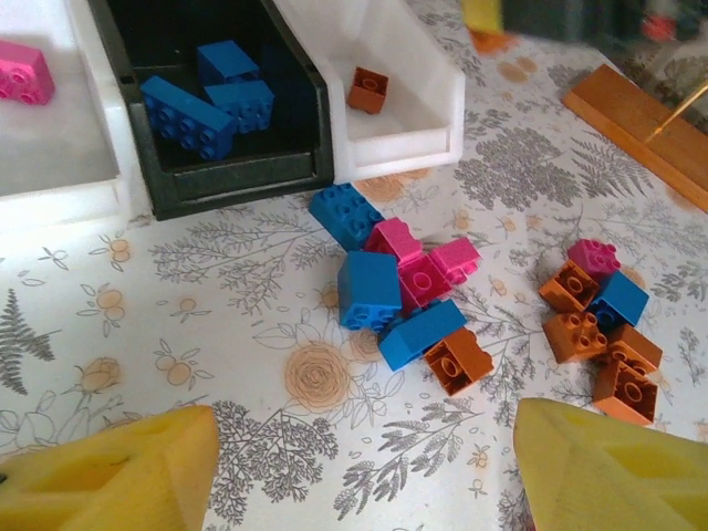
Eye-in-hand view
### Is point (212, 94) farther from the camera than point (507, 137)? Reply YES or NO.
NO

### Need depth of point (63, 40) from the camera. Measure in metres.
0.304 meters

### As seen in the photo, which lies farther from the camera: point (434, 176) or point (341, 435)?
point (434, 176)

